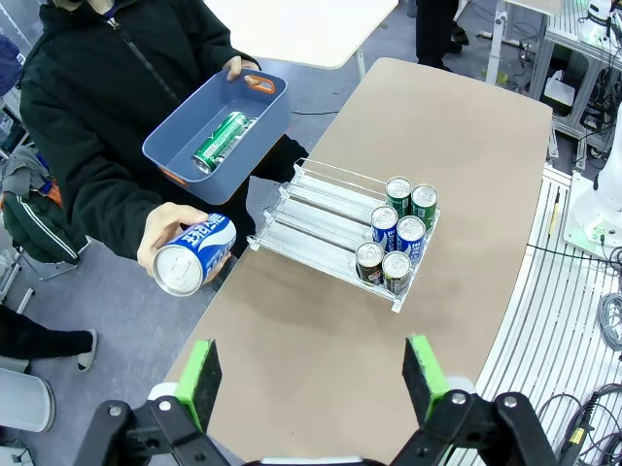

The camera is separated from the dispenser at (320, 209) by 0.842 m.
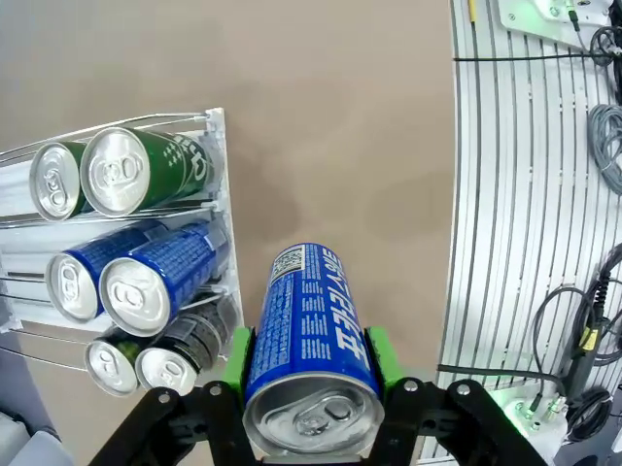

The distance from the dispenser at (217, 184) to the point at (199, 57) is 0.127 m.
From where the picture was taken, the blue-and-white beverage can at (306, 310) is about 0.135 m away.
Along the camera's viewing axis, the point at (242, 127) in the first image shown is 0.666 m out.
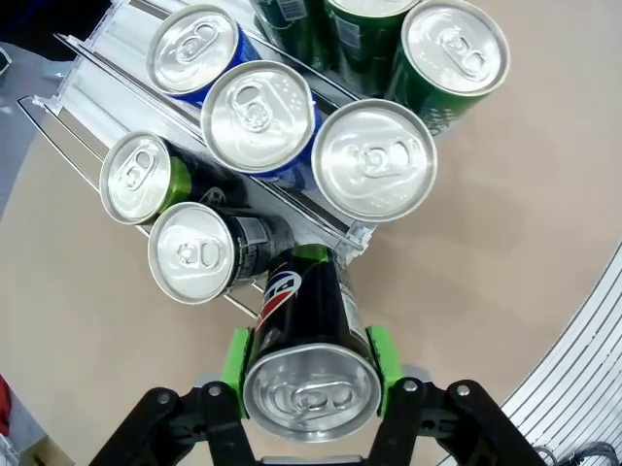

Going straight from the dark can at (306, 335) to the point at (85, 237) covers 0.317 m.
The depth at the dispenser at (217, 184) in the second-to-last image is 0.310 m.
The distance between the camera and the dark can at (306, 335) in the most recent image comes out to 0.115 m.
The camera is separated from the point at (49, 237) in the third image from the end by 1.694 m.
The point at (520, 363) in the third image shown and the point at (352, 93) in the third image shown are 0.292 m apart.
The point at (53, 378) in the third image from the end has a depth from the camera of 1.731 m.
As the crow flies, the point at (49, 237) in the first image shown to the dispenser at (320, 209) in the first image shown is 1.819 m.
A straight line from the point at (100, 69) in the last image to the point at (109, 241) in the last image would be 0.188 m long.
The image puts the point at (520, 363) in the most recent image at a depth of 0.278 m.
